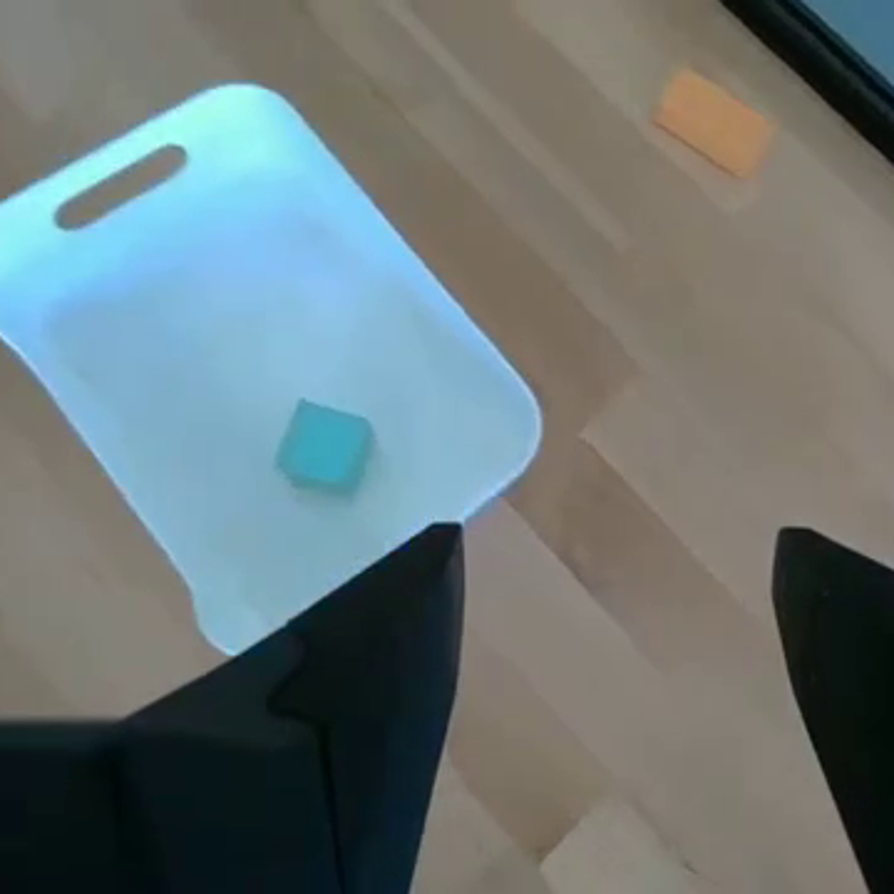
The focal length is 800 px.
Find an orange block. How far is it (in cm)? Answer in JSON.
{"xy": [701, 115], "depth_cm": 43.4}
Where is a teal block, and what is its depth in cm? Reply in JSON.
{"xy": [326, 445], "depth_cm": 33.2}
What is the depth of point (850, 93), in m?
0.447
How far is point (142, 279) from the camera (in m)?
0.364
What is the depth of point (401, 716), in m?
0.075
